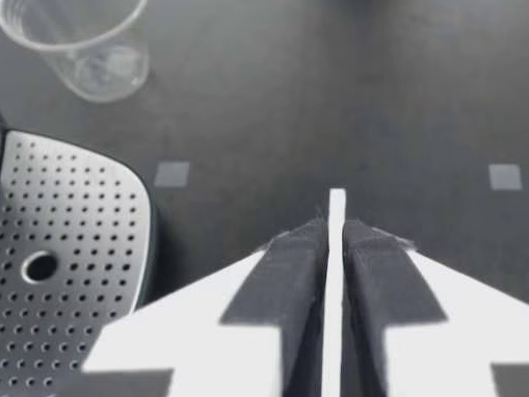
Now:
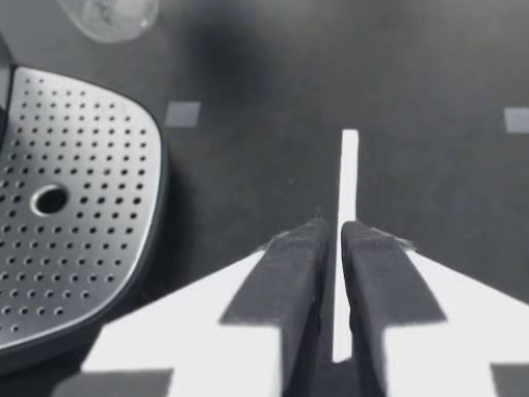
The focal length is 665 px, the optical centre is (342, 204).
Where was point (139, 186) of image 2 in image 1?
[129, 250]
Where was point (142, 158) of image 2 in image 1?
[132, 222]
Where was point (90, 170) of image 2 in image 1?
[81, 236]
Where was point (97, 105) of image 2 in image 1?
[87, 169]
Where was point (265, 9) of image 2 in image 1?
[253, 67]
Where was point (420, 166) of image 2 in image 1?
[407, 224]
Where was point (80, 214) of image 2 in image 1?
[70, 281]
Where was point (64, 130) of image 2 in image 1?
[55, 195]
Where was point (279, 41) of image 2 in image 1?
[267, 99]
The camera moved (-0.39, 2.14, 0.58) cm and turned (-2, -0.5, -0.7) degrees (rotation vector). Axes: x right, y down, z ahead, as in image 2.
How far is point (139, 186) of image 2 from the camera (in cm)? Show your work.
Match in image 1: (129, 250)
Lens distortion: small
Corrected for the turn = (129, 250) rotated by (2, 0.5, 0.7) degrees = (135, 224)
Shift in y = 224 - 186 = 38 px
Pixels from centre = 224 - 204 = 20 px
Depth = (focal length * move down - pixels from centre * move ahead) / shift = (665 * 2.14 - 20 * 0.58) / 38 = (1423.1 - 11.6) / 38 = 1411.5 / 38 = 37.1 cm
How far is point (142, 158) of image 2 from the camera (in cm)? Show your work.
Match in image 1: (132, 222)
Lens distortion: small
Corrected for the turn = (132, 222) rotated by (2, 0.5, 0.7) degrees = (138, 196)
Shift in y = 196 - 158 = 38 px
Pixels from centre = 196 - 204 = -8 px
Depth = (focal length * move down - pixels from centre * move ahead) / shift = (665 * 2.14 - (-8) * 0.58) / 38 = (1423.1 - (-4.64)) / 38 = 1427.74 / 38 = 37.6 cm
